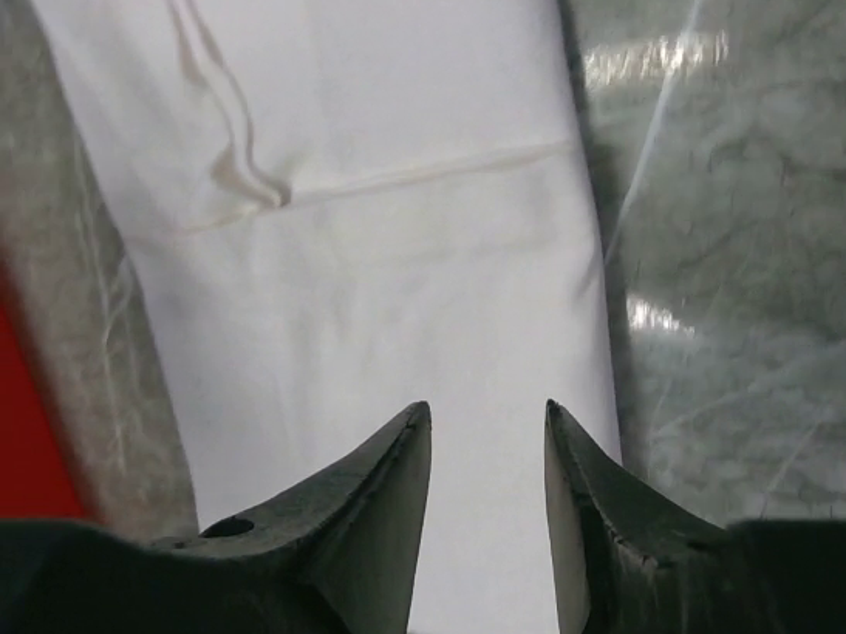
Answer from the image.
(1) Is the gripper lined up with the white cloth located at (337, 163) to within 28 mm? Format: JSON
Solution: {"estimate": false}
